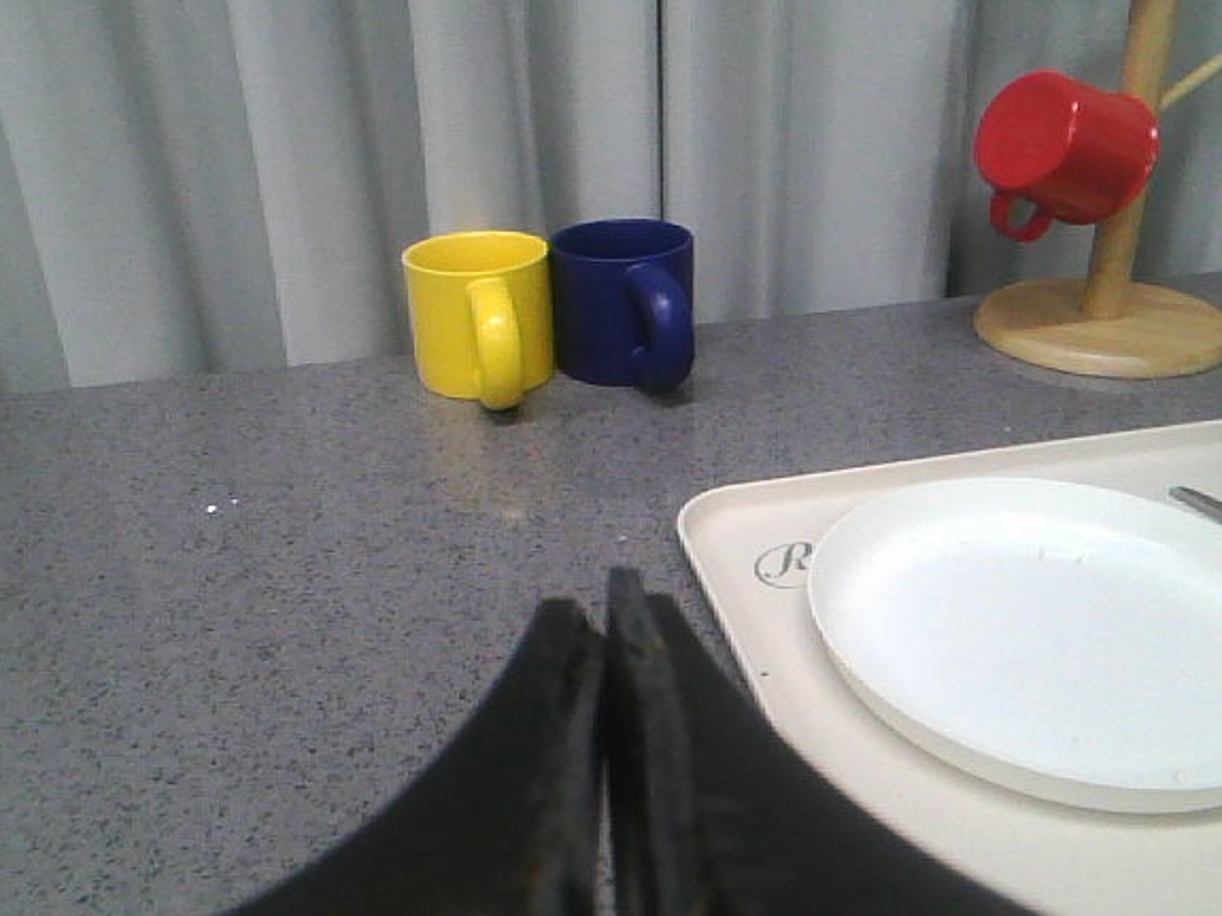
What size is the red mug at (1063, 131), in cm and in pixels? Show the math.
Real size ~ 8.7 cm
Opposite edges: (1048, 71), (1086, 221)
Size in the image = sqrt((1086 - 1048)**2 + (221 - 71)**2) = 155 px
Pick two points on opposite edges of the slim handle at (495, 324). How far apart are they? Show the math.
Real size ~ 7.3 cm
Opposite edges: (490, 278), (504, 407)
Size in the image = sqrt((504 - 490)**2 + (407 - 278)**2) = 130 px
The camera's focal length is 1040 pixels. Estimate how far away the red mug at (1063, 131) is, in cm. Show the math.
Depth = focal length * real size / size in the image = 1040 * 8.7 / 155 = 58.4 cm
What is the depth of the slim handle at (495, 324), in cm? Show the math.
Depth = focal length * real size / size in the image = 1040 * 7.3 / 130 = 58.4 cm
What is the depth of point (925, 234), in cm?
72.0
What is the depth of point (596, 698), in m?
0.100
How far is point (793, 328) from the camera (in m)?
0.710
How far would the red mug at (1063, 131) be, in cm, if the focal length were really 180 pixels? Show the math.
Depth = focal length * real size / size in the image = 180 * 8.7 / 155 = 10.1 cm
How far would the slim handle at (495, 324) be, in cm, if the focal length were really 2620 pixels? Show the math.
Depth = focal length * real size / size in the image = 2620 * 7.3 / 130 = 147.1 cm
